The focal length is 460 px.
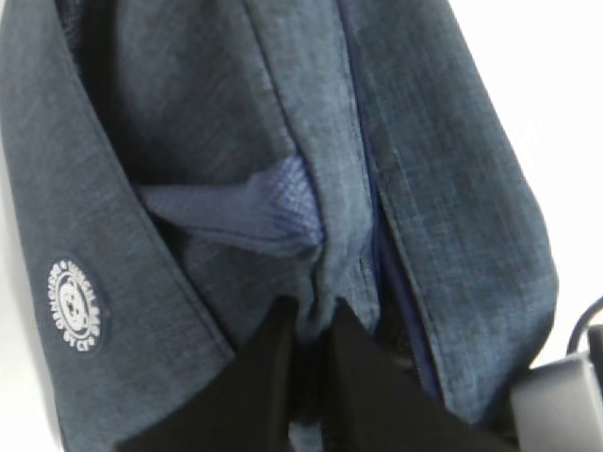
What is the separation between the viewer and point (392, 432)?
0.204 feet

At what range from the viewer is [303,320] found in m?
0.102

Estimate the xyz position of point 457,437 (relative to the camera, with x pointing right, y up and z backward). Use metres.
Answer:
(0.020, -0.030, -0.062)

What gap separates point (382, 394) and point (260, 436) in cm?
2.3

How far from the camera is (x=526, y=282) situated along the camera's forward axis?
14.1 cm

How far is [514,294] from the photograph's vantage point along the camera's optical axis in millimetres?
141

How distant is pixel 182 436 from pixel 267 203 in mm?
55

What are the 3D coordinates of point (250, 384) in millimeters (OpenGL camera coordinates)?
(-8, -28, -76)

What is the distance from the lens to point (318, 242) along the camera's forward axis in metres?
0.103

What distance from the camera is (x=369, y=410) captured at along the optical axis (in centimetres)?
6.9

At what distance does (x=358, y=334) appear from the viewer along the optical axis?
9.5 centimetres

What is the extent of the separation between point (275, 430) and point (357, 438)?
0.012 meters

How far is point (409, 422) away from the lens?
2.58 inches

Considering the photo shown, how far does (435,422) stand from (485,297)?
8.4 cm

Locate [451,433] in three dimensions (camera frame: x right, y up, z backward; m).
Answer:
(0.020, -0.030, -0.063)

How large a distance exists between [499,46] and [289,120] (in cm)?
40.1

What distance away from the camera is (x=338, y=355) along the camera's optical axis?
8.7cm
